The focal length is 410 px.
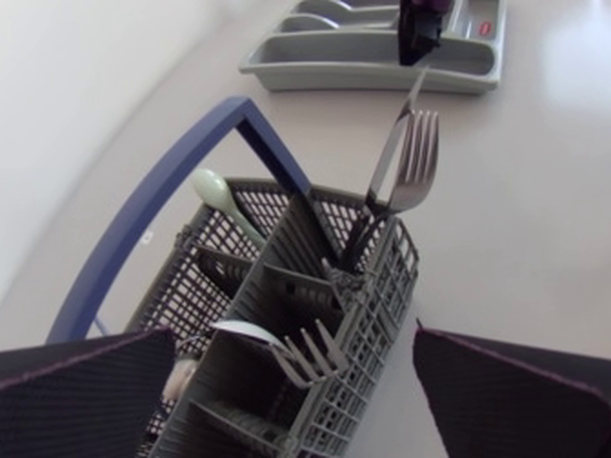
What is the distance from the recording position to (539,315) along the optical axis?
288 millimetres

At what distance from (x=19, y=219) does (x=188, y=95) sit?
372 mm

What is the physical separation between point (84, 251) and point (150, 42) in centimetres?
46.9

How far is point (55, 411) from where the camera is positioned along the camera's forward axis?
0.186ft

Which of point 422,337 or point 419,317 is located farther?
point 419,317

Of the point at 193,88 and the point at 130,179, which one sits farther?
the point at 193,88

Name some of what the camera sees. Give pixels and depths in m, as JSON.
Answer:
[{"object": "blue handle", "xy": [157, 199], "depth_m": 0.178}]

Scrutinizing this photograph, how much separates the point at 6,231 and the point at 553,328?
0.76 meters

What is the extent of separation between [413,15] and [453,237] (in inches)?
9.33

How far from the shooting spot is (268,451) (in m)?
0.21

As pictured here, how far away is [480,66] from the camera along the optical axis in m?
0.47

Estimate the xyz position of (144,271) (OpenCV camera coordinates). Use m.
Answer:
(-0.193, 0.051, 0.468)

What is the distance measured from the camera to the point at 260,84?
2.045ft

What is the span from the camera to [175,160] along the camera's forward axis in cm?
18.7

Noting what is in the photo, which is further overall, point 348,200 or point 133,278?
point 133,278

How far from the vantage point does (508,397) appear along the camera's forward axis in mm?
69

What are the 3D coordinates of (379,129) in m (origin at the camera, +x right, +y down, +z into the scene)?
(0.087, -0.116, 0.469)

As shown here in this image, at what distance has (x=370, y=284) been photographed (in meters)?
0.23
